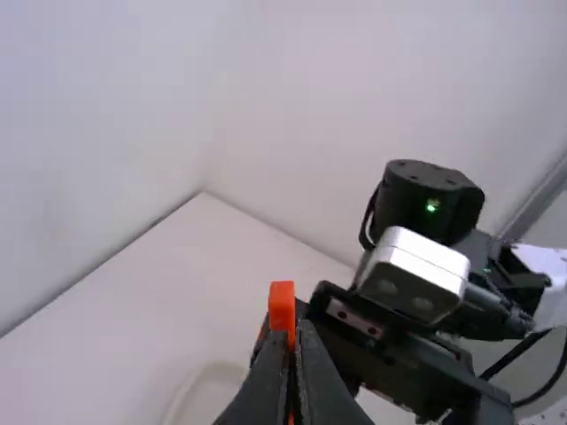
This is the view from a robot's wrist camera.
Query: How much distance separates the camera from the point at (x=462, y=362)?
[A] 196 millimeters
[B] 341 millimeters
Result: [A] 196 millimeters
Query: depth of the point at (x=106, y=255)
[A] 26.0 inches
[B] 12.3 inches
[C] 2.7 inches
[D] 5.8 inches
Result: [A] 26.0 inches
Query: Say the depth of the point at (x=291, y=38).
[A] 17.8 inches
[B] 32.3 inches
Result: [B] 32.3 inches
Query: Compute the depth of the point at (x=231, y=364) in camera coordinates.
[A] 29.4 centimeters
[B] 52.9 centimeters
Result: [B] 52.9 centimeters
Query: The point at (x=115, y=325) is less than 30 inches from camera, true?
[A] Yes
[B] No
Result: [A] Yes
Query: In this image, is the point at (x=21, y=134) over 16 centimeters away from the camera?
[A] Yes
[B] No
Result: [A] Yes
